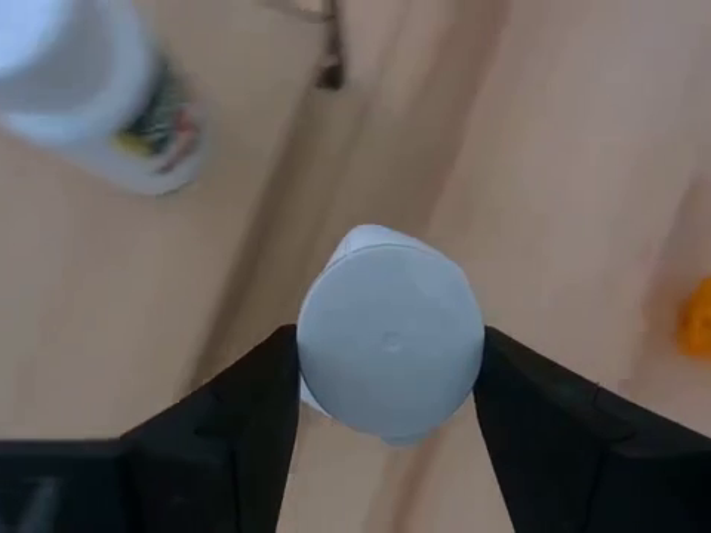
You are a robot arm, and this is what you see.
depth to the surface at <141, 319>: 19cm.
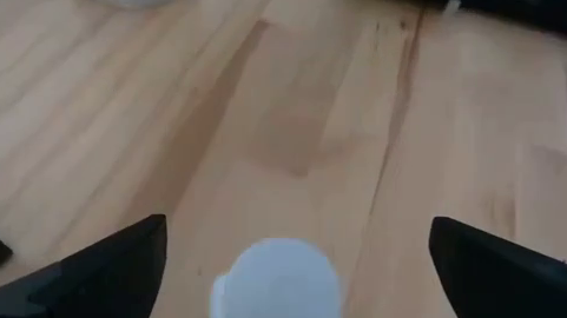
depth to the surface at <549, 61>: 37cm.
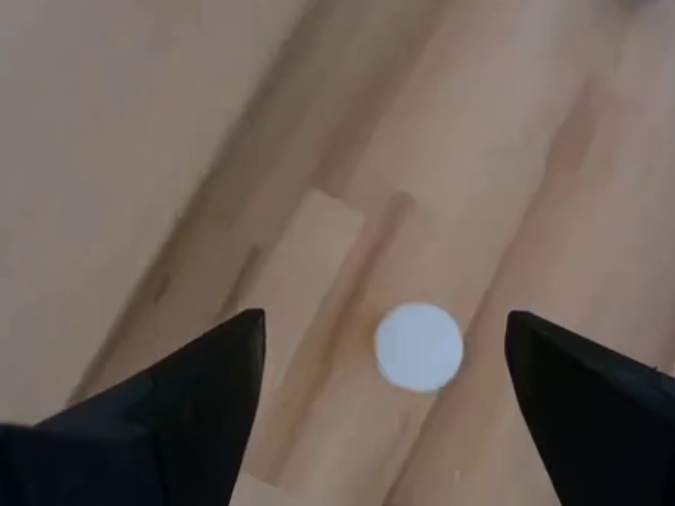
depth to the surface at <358, 497>: 30cm.
